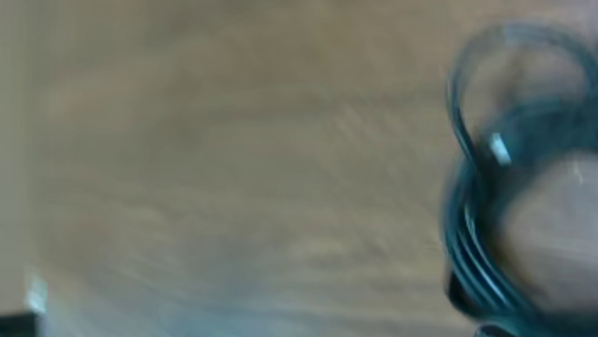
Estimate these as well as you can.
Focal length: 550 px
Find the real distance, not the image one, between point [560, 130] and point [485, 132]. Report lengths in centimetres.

About 4.4 cm.

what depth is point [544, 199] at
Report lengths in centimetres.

Around 25.9 cm.

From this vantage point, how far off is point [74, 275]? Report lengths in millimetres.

731 mm.

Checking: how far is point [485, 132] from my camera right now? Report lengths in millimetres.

I'd say 277 mm.

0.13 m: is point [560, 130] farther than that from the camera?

yes

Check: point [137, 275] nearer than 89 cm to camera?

yes

